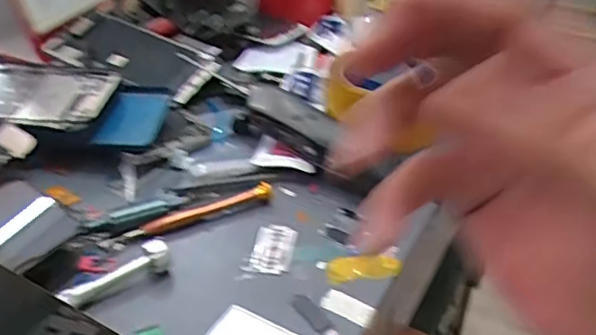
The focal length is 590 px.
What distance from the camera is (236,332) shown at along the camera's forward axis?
309 mm

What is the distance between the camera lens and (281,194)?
40.8 cm

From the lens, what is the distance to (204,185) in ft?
1.330

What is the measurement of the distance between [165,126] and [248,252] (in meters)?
0.146

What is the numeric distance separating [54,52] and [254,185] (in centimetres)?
26.2

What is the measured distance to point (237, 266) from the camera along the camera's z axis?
0.351 metres

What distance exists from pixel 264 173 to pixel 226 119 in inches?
3.33

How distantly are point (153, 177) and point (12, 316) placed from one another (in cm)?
25.6

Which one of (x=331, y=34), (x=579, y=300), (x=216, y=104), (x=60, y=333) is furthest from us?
(x=331, y=34)

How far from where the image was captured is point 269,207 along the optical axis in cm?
39.7

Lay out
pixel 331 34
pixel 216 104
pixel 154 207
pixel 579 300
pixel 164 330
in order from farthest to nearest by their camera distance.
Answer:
pixel 331 34 > pixel 216 104 > pixel 154 207 > pixel 164 330 > pixel 579 300

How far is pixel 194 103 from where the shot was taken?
0.516 meters

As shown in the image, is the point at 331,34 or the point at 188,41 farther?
the point at 331,34

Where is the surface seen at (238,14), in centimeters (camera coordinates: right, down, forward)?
(-6.0, -15.3, 58.6)

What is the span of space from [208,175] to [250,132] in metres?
0.069

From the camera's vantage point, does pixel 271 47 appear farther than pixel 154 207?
Yes

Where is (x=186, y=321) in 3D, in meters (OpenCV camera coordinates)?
(-0.060, 0.083, 0.316)

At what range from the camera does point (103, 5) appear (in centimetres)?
57.5

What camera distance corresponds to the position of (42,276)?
33.1 centimetres

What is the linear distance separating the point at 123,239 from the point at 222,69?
0.727ft

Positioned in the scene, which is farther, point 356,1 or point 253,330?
point 356,1

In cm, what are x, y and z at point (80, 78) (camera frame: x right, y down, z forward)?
(-17.0, -6.9, 45.8)

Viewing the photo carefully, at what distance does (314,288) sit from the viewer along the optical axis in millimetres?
338
